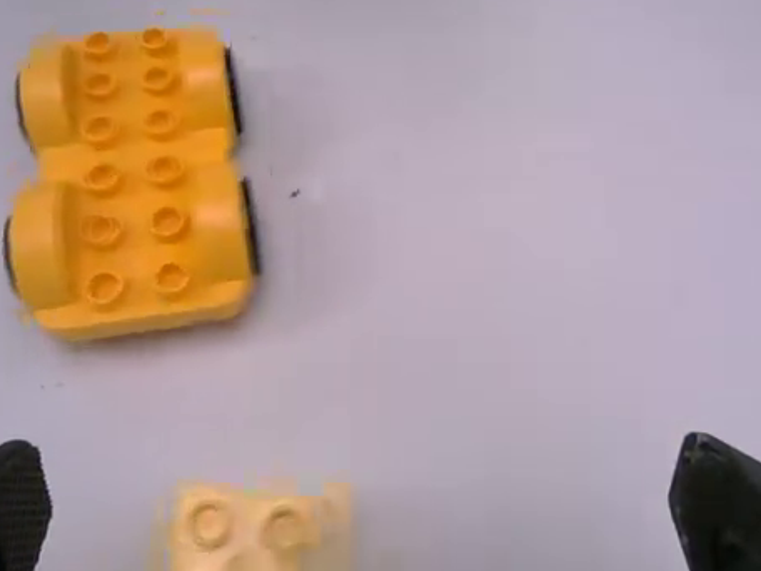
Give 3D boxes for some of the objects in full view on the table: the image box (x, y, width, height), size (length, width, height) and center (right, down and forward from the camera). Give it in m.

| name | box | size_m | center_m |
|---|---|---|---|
| yellow toy car base | [3, 28, 254, 311] | [0.090, 0.056, 0.033] | [-0.066, -0.030, 0.176] |

